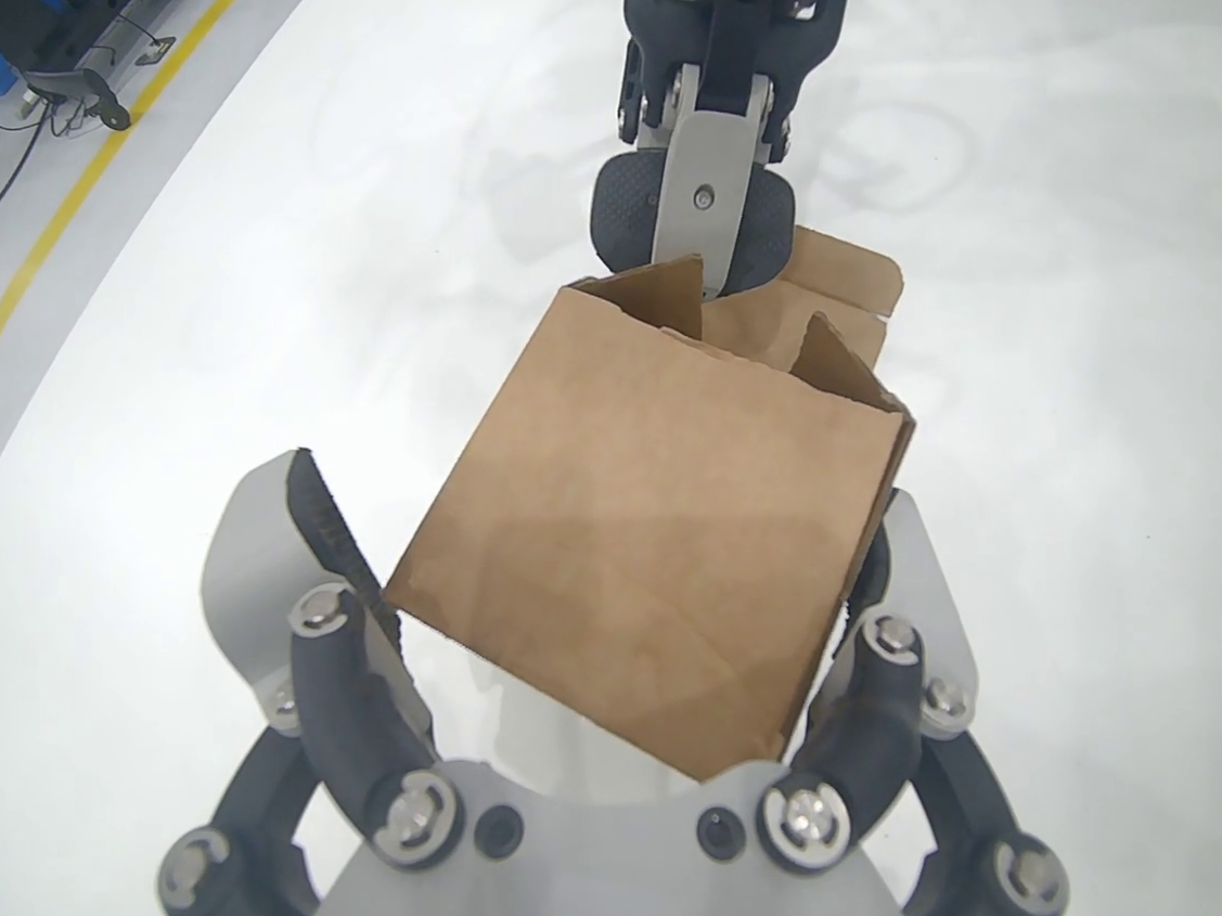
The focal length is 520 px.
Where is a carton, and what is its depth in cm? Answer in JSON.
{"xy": [650, 531], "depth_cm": 10.0}
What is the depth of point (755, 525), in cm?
9.9
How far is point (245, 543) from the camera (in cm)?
8.5
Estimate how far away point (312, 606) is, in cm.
8.1
